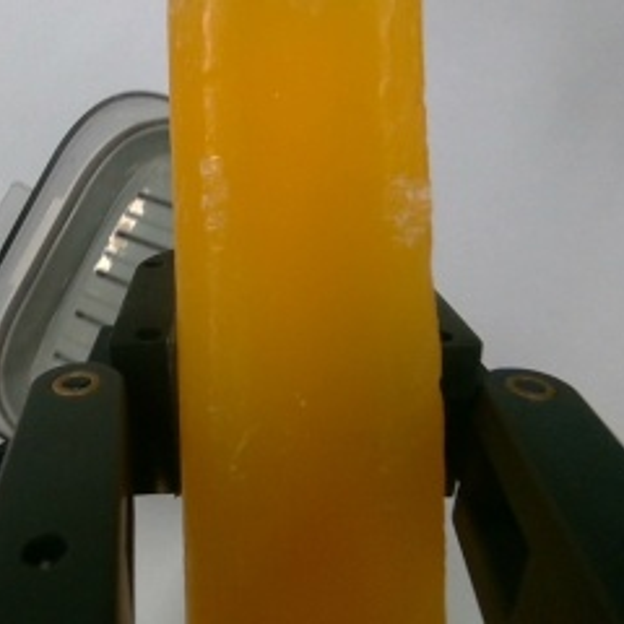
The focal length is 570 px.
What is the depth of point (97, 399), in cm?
7.4
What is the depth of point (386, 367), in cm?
7.4
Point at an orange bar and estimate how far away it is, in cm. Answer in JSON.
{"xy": [313, 427], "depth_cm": 7.3}
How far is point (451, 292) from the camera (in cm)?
22.6
